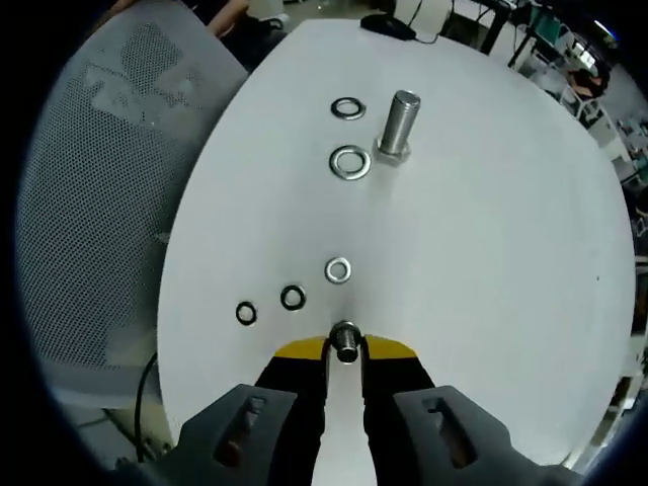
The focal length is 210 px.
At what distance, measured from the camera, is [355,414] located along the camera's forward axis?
0.13 meters

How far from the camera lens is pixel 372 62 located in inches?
8.60

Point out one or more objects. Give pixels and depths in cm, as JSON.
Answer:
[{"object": "white table", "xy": [486, 284], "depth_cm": 15.1}, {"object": "small silver metal washer", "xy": [347, 270], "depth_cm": 15.7}]

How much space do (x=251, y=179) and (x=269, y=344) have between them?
0.462ft

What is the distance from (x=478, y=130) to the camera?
0.621 feet

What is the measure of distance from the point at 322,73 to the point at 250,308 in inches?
10.99

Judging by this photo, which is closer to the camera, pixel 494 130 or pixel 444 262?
pixel 444 262

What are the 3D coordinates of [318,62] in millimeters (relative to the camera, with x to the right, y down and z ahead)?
(-27, -252, 220)

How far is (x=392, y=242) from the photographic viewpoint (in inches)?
6.34

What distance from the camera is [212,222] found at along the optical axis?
0.553 ft

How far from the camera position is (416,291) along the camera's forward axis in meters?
0.15

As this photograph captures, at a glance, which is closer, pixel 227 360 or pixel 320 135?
pixel 227 360

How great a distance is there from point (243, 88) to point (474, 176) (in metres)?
0.30

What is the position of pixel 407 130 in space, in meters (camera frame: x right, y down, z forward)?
(0.052, -0.084, 0.138)

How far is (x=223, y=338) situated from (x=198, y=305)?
1.44 inches

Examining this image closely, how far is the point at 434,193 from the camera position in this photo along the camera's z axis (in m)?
0.17

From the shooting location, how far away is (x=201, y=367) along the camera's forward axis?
139 mm

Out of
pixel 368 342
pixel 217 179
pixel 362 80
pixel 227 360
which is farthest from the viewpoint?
pixel 362 80
